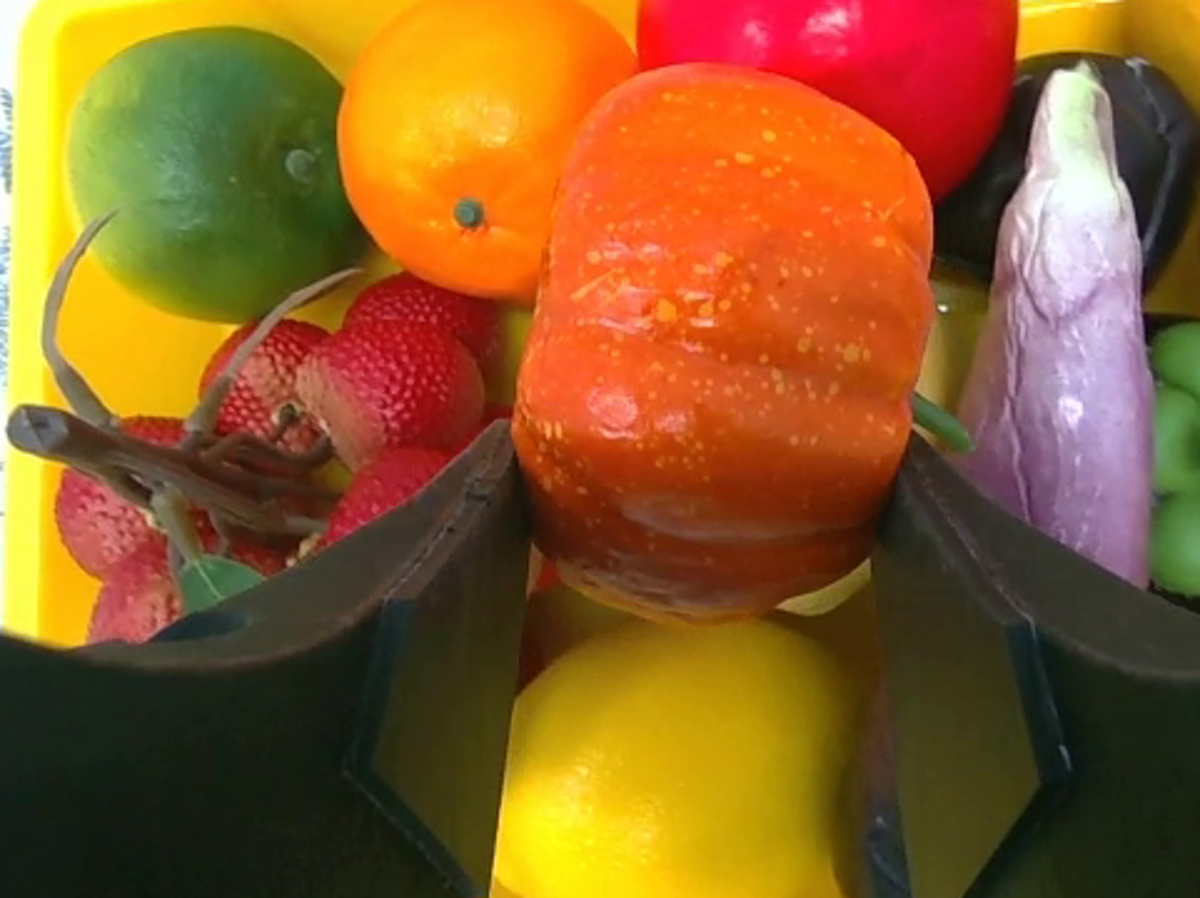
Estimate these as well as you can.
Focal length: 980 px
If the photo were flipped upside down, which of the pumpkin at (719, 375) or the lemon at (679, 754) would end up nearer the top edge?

the lemon

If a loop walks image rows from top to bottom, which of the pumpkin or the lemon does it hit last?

the lemon

